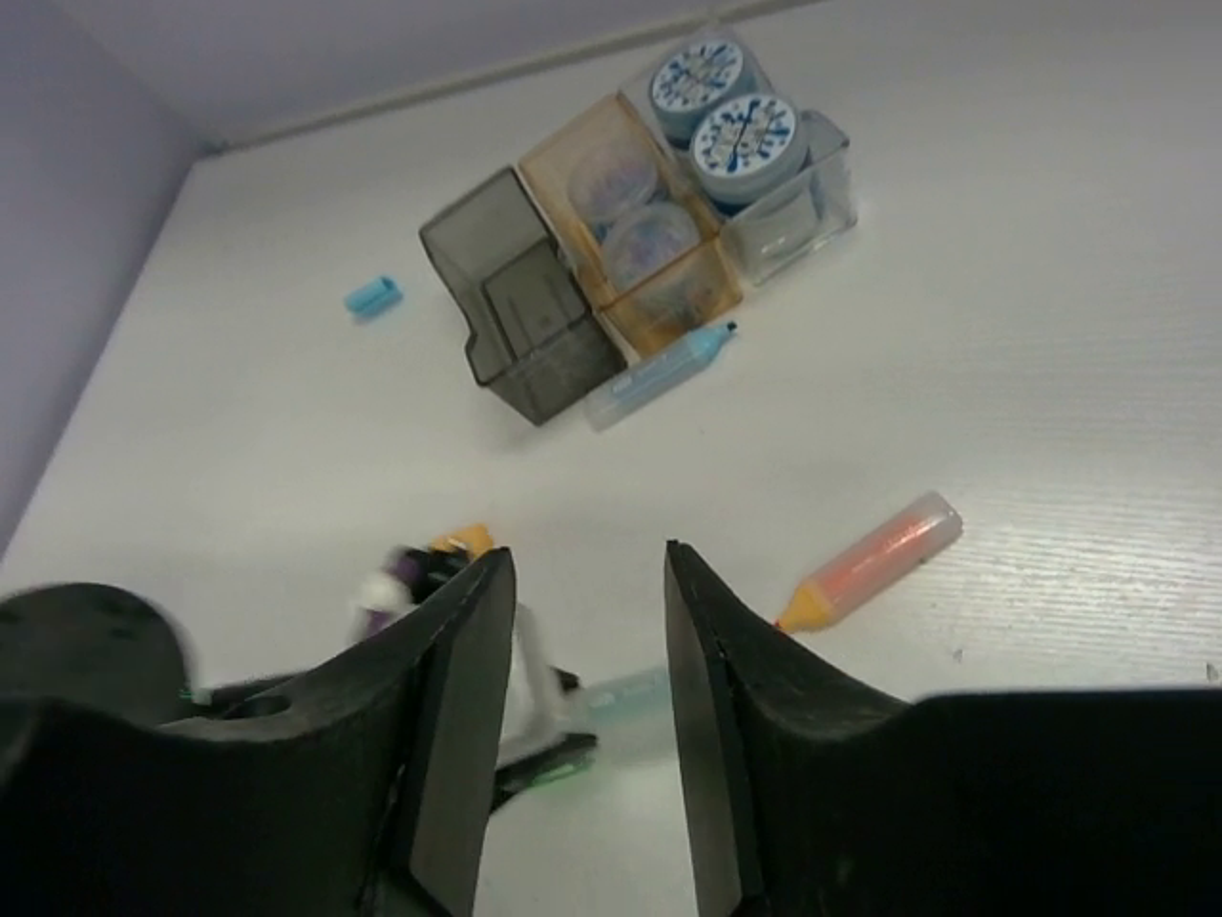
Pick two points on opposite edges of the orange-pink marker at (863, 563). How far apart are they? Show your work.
Real span ≈ 2.4 cm
Edge pixels: (852, 547), (882, 589)
Span in the image = √((882 − 852)² + (589 − 547)²) = 52 px
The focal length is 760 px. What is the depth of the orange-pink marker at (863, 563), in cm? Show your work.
Depth = focal length × real span / span in the image = 760 × 2.4 / 52 = 35.1 cm
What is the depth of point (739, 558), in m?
0.395
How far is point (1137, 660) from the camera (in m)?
0.306
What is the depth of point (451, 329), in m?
0.561
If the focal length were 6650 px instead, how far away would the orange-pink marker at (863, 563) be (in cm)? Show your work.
Depth = focal length × real span / span in the image = 6650 × 2.4 / 52 = 306.9 cm
